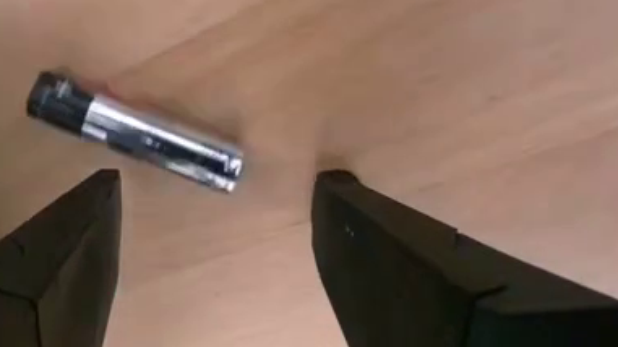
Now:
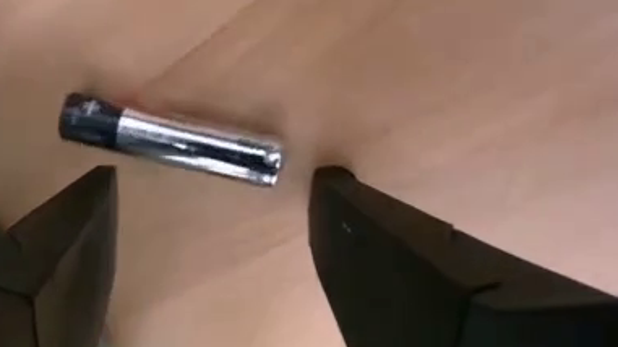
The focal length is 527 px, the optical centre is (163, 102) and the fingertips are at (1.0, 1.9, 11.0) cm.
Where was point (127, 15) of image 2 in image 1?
out of view
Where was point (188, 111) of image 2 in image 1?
[161, 105]
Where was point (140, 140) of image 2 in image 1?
[107, 128]
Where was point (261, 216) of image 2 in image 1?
[212, 221]
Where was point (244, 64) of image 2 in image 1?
[225, 66]
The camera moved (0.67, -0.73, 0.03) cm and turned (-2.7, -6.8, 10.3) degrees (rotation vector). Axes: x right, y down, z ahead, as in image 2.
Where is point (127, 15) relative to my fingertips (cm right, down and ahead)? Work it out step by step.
In image 1: out of view, so can't triangulate
Depth ~ 9.7 cm
Right of the camera = (x - centre x) * depth / focal length = (127 - 163) * 9.7 / 527 = -0.7 cm
Down from the camera = (y - centre y) * depth / focal length = (15 - 102) * 9.7 / 527 = -1.6 cm
Offset = (right, down, depth) - fingertips = (-0.7, -1.6, 9.7) - (1.0, 1.9, 11.0) = (-1.7, -3.5, -1.3) cm
Between the fingers? no
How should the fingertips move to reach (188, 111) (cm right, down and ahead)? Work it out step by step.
In image 1: (161, 105)
Lens distortion: small
With the camera's turn undone = (161, 105) rotated by (2.7, 6.8, -10.3) degrees = (222, 75)
Parallax in y = 75 - 111 = -36 px
Pixels from centre = 75 - 102 = -27 px
Depth = (focal length * move down - pixels from centre * move ahead) / parallax = (527 * (-0.73) - (-27) * 0.03) / (-36) = (-384.71 - (-0.81)) / (-36) = -383.9 / (-36) = 10.7 cm
Right of the camera = (x - centre x) * depth / focal length = (188 - 163) * 10.7 / 527 = 0.5 cm
Down from the camera = (y - centre y) * depth / focal length = (111 - 102) * 10.7 / 527 = 0.2 cm
Offset = (right, down, depth) - fingertips = (0.5, 0.2, 10.7) - (1.0, 1.9, 11.0) = (-0.5, -1.7, -0.3) cm
Between the fingers? maybe
